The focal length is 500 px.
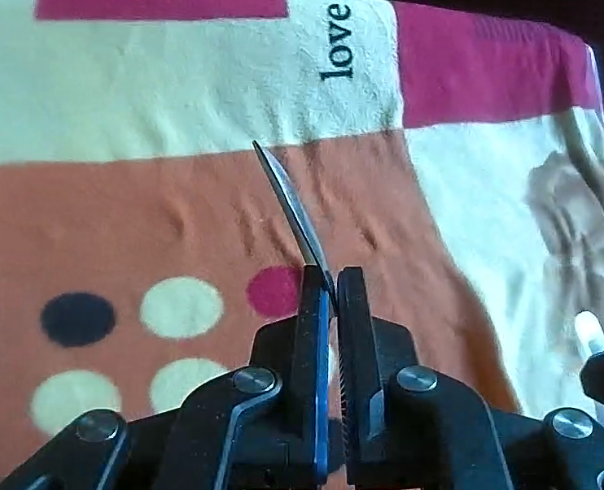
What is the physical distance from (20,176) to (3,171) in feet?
0.036

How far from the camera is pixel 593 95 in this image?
42.5 centimetres

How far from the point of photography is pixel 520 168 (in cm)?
36.7

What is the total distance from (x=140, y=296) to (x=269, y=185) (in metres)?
0.100

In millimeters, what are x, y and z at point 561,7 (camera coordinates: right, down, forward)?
(483, -426, 763)

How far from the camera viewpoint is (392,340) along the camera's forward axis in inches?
4.01

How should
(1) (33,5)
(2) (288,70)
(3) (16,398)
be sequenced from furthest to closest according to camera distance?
(2) (288,70) > (1) (33,5) > (3) (16,398)

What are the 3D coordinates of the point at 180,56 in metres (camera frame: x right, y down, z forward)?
(-0.073, -0.110, 0.276)

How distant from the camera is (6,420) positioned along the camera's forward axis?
0.184 metres

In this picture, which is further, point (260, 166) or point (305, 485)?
point (260, 166)

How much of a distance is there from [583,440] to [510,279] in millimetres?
260

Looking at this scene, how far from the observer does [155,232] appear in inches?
9.97

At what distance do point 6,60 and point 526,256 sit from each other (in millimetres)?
352

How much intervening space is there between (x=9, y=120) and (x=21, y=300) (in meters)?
0.102

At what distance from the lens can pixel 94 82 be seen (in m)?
0.257

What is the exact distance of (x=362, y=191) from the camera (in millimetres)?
309

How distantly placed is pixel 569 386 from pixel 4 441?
0.310 metres

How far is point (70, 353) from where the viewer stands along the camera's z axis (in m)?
0.209

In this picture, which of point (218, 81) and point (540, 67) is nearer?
point (218, 81)

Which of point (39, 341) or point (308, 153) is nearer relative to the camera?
point (39, 341)

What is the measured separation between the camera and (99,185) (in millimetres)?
254

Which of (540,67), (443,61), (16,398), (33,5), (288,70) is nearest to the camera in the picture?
(16,398)

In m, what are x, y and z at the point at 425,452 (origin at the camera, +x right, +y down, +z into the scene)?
(0.019, 0.034, 0.074)
